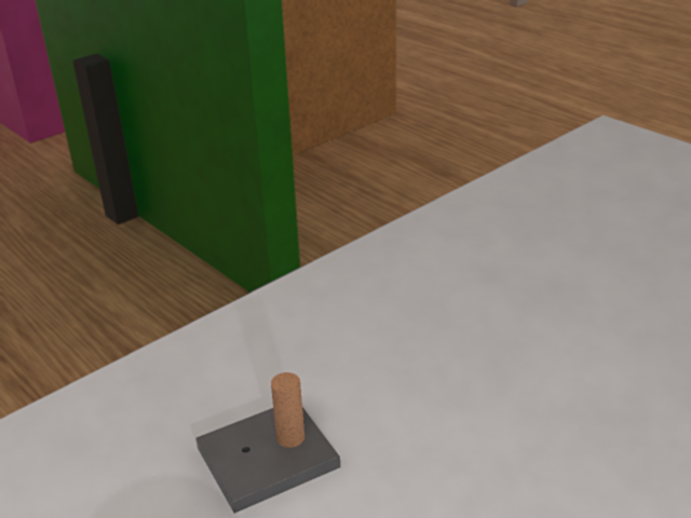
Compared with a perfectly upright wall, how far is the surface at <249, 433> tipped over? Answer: Roughly 90 degrees.
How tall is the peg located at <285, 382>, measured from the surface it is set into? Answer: Roughly 4.8 cm.
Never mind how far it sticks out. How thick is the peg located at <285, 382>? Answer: Roughly 1.9 cm.
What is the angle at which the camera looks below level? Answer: Roughly 33 degrees.
